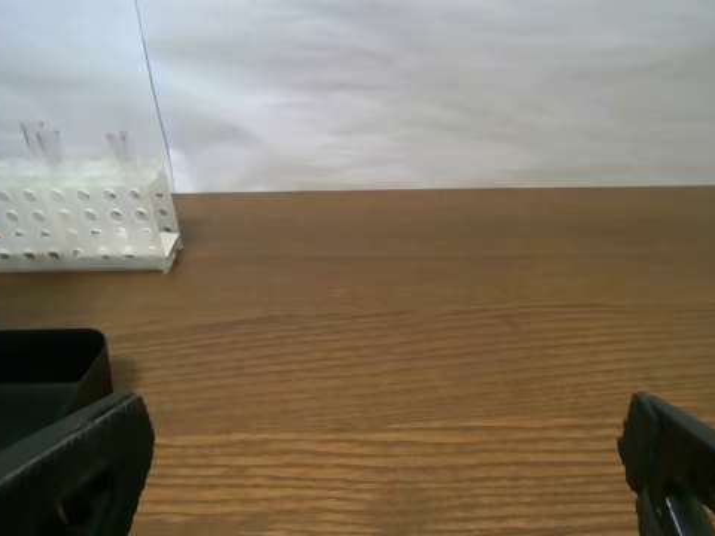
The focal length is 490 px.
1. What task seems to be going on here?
Possibly handling clear tubes in a rack
2. In terms of depth, which comes first from the camera: the spot at (61, 297) or the plain white backdrop at (507, 90)?
the spot at (61, 297)
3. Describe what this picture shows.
A wooden table in front of a white backdrop, with a white perforated rack holding clear tubes and a dark open container at the left, and black gripper fingers at the bottom corners.
4. Identify the one closer to the camera: the spot at (609, 310) or the spot at (230, 218).
the spot at (609, 310)
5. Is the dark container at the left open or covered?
Open at the top
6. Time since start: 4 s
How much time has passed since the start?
4 s
